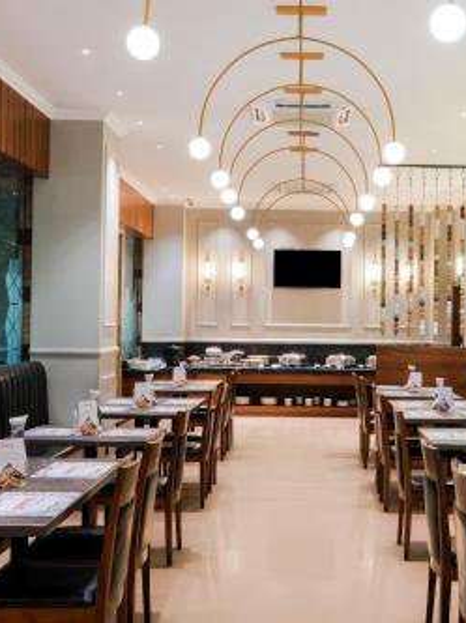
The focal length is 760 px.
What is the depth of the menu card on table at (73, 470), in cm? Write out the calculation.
Opposite edges: (42, 467), (115, 470)
Actual span ≈ 35.2 cm
Apparent span = √((115 - 42)² + (470 - 467)²) = 73 px
Depth = focal length × actual span / apparent span = 760 × 35.2 / 73 = 366.5 cm
